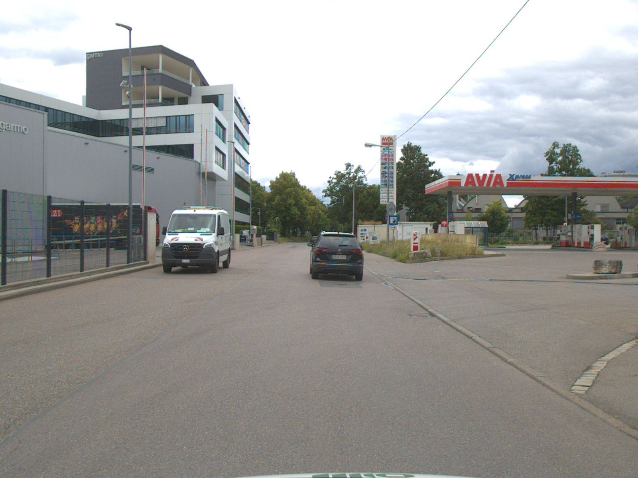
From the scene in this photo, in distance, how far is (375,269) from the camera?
95.6 feet

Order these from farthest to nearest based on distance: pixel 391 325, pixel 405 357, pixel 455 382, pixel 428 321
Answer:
pixel 428 321 > pixel 391 325 > pixel 405 357 > pixel 455 382

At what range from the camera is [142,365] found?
295 inches

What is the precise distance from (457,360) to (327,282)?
12.5 metres

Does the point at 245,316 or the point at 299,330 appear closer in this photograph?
the point at 299,330

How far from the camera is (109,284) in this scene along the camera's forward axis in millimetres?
17723

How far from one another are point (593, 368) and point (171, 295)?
10.2 meters

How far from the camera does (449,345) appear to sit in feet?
31.2

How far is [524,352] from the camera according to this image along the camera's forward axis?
29.0ft

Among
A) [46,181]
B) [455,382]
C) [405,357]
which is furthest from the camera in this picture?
[46,181]

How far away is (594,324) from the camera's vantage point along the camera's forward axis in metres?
11.2

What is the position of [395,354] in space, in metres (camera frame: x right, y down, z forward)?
(1.04, 1.50, 8.74)

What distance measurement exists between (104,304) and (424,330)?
263 inches

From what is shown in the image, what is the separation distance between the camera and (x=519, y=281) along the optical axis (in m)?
20.8

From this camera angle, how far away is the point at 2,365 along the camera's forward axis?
737 cm

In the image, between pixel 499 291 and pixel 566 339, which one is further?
pixel 499 291

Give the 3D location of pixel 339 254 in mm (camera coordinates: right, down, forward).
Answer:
(671, 505, 21635)

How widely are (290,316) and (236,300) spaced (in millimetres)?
2656

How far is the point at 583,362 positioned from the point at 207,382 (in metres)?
4.81

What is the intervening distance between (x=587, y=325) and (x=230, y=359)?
6.56m

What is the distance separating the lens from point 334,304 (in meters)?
14.5

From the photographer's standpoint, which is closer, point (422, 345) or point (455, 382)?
point (455, 382)

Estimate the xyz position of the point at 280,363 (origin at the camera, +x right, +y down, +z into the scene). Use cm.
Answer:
(-46, 143, 776)
